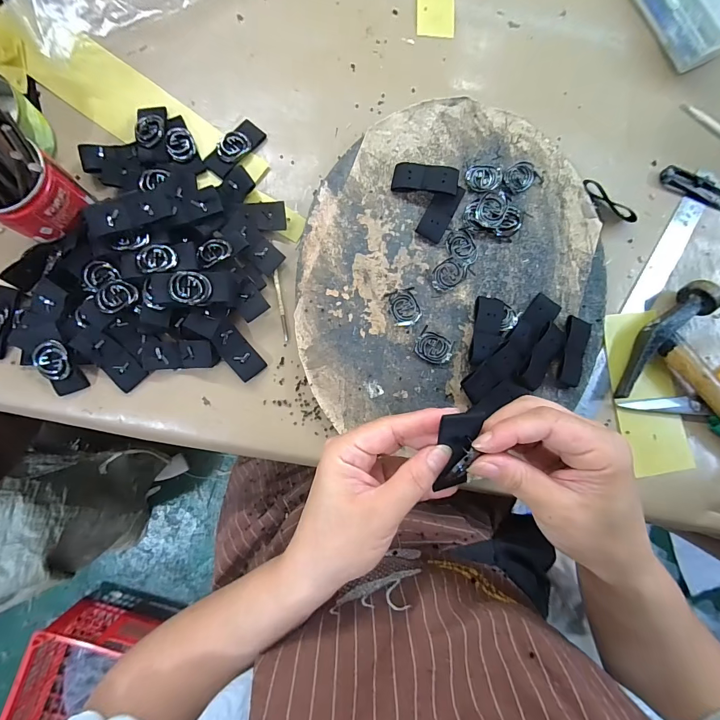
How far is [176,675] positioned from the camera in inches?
8.98

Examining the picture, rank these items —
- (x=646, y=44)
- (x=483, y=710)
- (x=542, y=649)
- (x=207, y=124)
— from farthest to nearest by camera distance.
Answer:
1. (x=646, y=44)
2. (x=207, y=124)
3. (x=542, y=649)
4. (x=483, y=710)

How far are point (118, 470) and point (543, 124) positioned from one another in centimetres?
92.4

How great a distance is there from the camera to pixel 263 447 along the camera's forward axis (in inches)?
12.62

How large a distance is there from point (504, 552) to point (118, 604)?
1080 millimetres

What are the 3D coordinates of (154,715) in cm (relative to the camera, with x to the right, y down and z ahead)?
(-12.6, 21.8, 22.1)

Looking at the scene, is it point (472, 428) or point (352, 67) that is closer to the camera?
point (472, 428)

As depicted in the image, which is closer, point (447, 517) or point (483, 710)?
point (483, 710)

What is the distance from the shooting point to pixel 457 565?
296 mm

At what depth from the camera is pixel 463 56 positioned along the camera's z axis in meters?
0.388

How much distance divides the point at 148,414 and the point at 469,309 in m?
0.303

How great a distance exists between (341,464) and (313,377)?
117mm

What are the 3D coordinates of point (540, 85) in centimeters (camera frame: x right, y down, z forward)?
(19.9, -30.2, 39.5)

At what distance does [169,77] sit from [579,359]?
19.04 inches

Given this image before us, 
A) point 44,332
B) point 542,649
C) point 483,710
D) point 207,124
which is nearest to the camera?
point 483,710

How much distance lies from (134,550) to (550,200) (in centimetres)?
119.9

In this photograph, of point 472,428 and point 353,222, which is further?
point 353,222

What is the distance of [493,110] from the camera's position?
14.26 inches

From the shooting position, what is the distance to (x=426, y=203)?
34.5 centimetres

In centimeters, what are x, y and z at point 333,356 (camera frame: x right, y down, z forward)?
(-2.4, -0.3, 32.0)

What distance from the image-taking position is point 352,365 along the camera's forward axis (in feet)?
1.051

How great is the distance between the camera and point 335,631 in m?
0.229

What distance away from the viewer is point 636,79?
0.398 m
